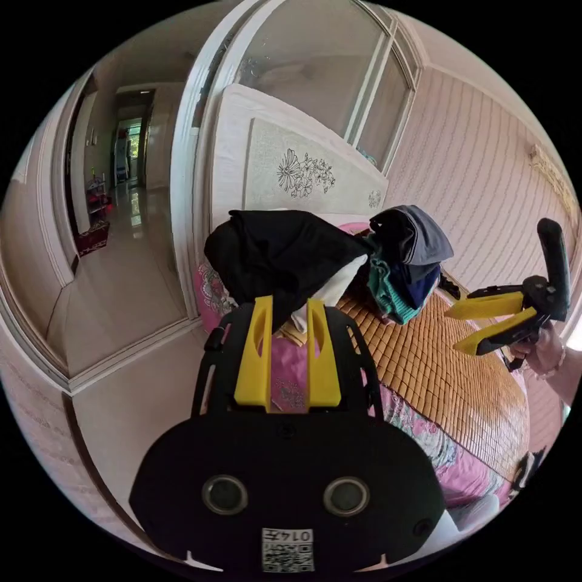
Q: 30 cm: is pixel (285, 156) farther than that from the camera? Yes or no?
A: Yes.
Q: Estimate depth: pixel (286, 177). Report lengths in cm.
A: The camera sees pixel (286, 177) at a depth of 54.6 cm.
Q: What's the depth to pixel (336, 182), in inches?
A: The distance from the camera to pixel (336, 182) is 31.5 in.
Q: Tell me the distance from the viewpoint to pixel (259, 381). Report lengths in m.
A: The distance between the lens and pixel (259, 381) is 0.066 m.
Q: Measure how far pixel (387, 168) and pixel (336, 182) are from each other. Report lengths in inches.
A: In the real scene, pixel (387, 168) and pixel (336, 182) are separated by 52.8 in, point to point.
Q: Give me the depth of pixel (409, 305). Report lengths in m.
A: Pixel (409, 305) appears at a camera distance of 0.397 m.
